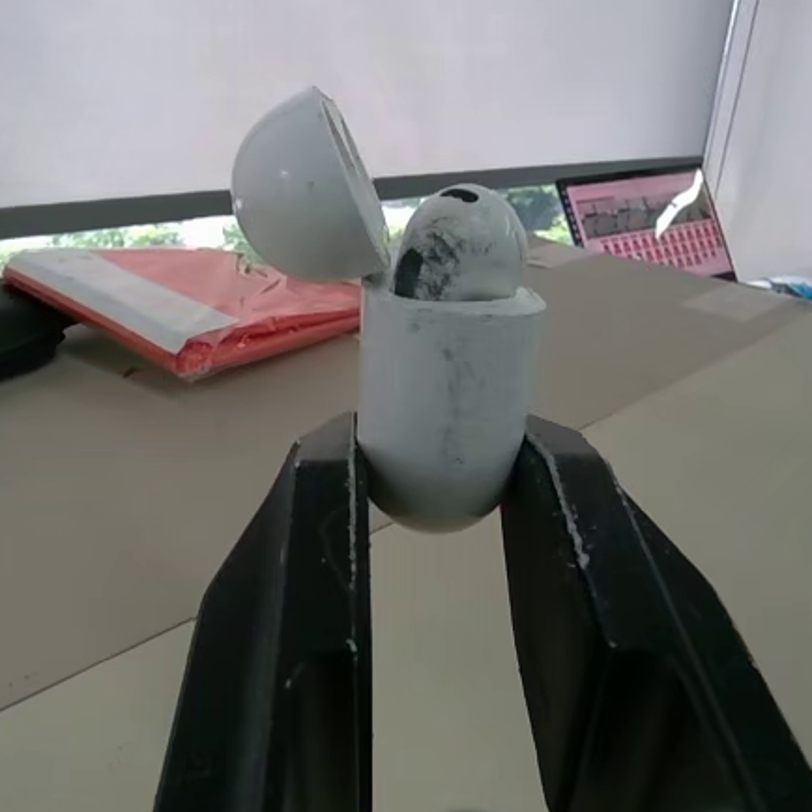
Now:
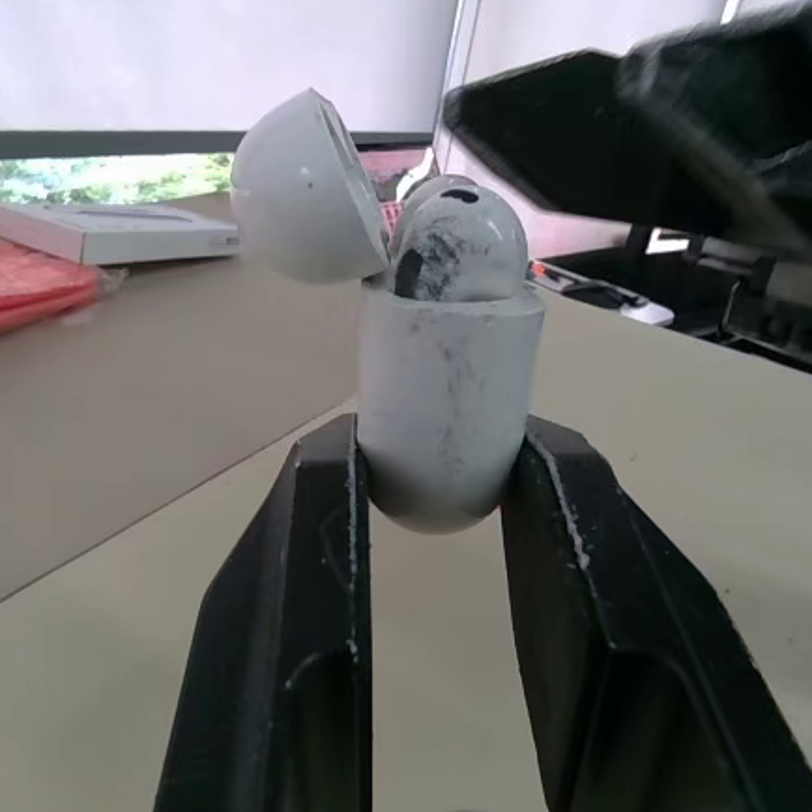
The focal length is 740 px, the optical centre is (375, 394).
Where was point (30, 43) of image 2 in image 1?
hidden
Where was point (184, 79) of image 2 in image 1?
[454, 125]
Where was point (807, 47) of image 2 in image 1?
moved
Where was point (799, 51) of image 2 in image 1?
moved
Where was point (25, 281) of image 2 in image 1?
[324, 303]
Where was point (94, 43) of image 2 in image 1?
[376, 101]
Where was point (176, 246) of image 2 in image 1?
hidden
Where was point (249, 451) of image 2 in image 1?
hidden
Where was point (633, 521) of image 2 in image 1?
on the gripper
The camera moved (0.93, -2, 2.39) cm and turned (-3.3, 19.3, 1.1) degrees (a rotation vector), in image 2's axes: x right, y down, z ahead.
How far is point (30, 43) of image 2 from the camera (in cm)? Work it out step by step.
Match in image 1: hidden, so can't triangulate
Depth: about 72.7 cm
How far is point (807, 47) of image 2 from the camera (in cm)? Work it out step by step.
Match in image 1: it moved, so can't triangulate
Depth: about 7.9 cm
